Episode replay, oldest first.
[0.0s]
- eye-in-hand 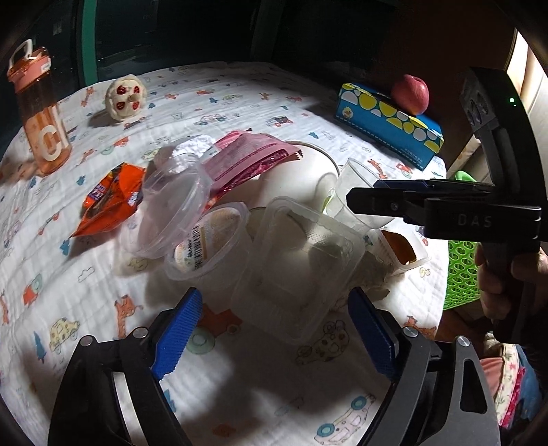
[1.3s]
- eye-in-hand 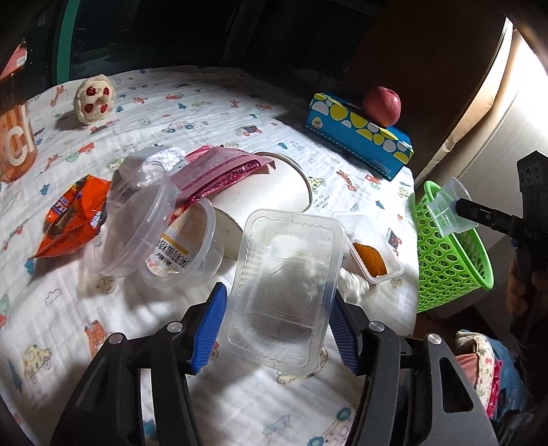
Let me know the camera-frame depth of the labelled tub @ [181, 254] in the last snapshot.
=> roughly 123mm
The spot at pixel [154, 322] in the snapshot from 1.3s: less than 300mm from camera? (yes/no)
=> yes
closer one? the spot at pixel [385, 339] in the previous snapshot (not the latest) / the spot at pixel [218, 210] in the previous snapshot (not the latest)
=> the spot at pixel [385, 339] in the previous snapshot (not the latest)
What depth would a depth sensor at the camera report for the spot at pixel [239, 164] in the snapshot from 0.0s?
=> roughly 153mm
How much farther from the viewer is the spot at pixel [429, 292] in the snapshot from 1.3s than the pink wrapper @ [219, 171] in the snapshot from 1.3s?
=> roughly 168mm
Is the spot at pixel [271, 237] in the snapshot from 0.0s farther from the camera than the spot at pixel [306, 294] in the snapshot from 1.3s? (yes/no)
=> yes
